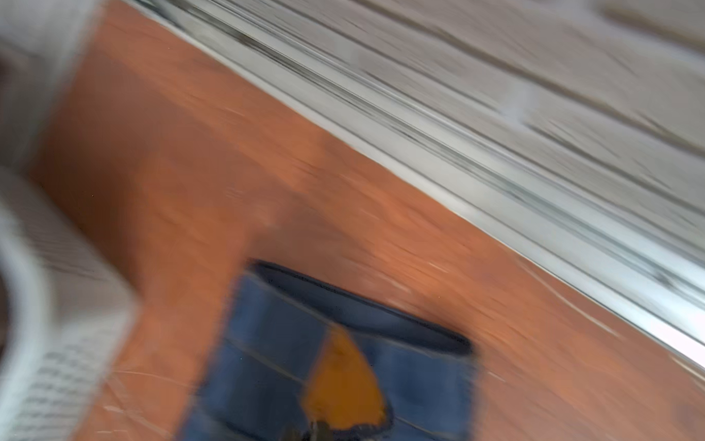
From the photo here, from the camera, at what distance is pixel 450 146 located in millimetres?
274

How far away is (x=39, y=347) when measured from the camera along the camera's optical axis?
0.154 meters

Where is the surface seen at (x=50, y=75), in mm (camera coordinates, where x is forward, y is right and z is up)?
(314, -298, 134)

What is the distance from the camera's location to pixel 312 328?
0.223 meters

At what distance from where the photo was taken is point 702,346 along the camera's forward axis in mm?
187

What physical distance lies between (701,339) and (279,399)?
25.1cm

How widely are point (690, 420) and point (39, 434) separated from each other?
0.376 meters

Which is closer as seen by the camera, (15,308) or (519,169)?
(15,308)

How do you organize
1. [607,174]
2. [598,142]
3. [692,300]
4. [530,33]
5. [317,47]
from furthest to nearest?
[317,47] > [692,300] > [607,174] > [598,142] > [530,33]

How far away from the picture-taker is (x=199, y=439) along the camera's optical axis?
8.89 inches

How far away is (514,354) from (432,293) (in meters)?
0.051

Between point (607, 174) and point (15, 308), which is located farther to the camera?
point (607, 174)

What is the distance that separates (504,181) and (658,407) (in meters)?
0.142

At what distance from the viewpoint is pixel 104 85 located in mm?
303

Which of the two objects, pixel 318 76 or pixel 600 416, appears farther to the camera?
pixel 318 76

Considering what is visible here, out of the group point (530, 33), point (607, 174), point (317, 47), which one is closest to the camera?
point (530, 33)

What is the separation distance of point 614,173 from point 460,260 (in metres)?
0.082

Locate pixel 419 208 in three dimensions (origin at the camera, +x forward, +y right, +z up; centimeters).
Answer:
(22.1, 3.9, 0.6)

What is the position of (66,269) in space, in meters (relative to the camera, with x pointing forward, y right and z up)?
(0.208, -0.192, -0.031)

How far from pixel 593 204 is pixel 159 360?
325 millimetres

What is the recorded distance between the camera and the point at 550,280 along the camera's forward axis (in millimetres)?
199

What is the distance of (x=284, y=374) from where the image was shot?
222mm

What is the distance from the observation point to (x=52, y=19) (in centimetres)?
30.0
